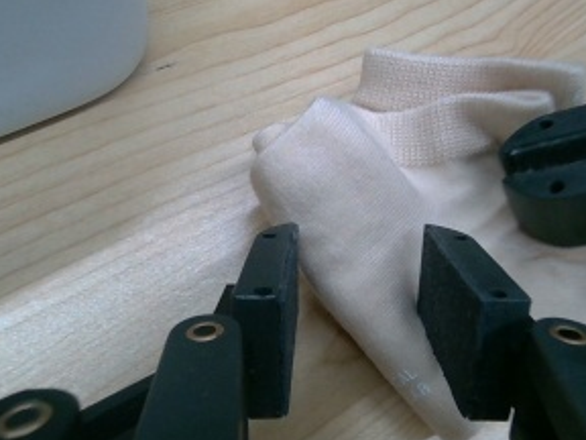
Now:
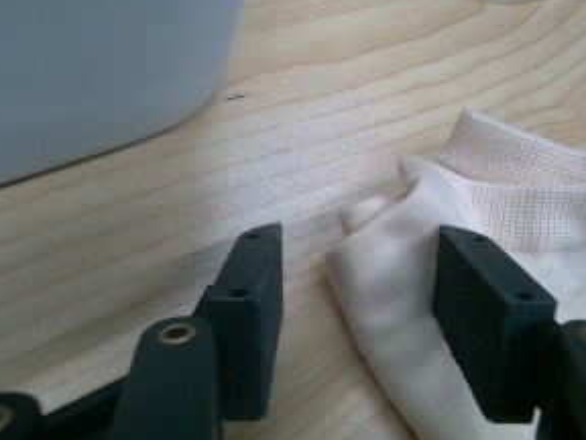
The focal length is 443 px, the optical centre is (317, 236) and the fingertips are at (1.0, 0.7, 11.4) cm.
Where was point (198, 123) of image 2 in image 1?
[130, 91]
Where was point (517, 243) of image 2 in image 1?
[426, 159]
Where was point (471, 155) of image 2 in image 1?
[378, 89]
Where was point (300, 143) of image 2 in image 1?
[227, 98]
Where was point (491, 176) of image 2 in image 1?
[399, 104]
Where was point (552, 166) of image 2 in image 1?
[451, 81]
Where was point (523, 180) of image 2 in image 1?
[428, 101]
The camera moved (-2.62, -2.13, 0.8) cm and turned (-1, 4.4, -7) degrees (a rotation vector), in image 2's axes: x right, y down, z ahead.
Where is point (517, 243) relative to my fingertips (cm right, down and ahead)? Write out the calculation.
In image 1: (426, 159)
Lens distortion: small
With the camera's turn undone = (426, 159) rotated by (1, -4.4, 7) degrees = (400, 164)
Disparity in x = 400 - 517 = -117 px
Pixels from centre = 400 - 317 = 83 px
Depth = (focal length * move right - pixels from centre * move ahead) / disparity = (443 * (-2.62) - 83 * 0.8) / (-117) = (-1160.66 - 66.4) / (-117) = -1227.06 / (-117) = 10.5 cm
Right of the camera = (x - centre x) * depth / focal length = (517 - 317) * 10.5 / 443 = 4.7 cm
Down from the camera = (y - centre y) * depth / focal length = (243 - 236) * 10.5 / 443 = 0.2 cm
From the fingertips = (right, down, depth) - fingertips = (4.7, 0.2, 10.5) - (1.0, 0.7, 11.4) = (3.7, -0.5, -0.9) cm
If I closed now, would that point be between the fingertips? maybe
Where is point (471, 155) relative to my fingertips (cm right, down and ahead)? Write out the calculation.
In image 1: (378, 89)
Lens distortion: small
With the camera's turn undone = (378, 89) rotated by (1, -4.4, 7) degrees = (362, 88)
Disparity in x = 362 - 471 = -109 px
Pixels from centre = 362 - 317 = 45 px
Depth = (focal length * move right - pixels from centre * move ahead) / disparity = (443 * (-2.62) - 45 * 0.8) / (-109) = (-1160.66 - 36) / (-109) = -1196.66 / (-109) = 11.0 cm
Right of the camera = (x - centre x) * depth / focal length = (471 - 317) * 11.0 / 443 = 3.8 cm
Down from the camera = (y - centre y) * depth / focal length = (155 - 236) * 11.0 / 443 = -2.0 cm
From the fingertips = (right, down, depth) - fingertips = (3.8, -2.0, 11.0) - (1.0, 0.7, 11.4) = (2.8, -2.7, -0.4) cm
If I closed now, would that point be between the fingertips? no
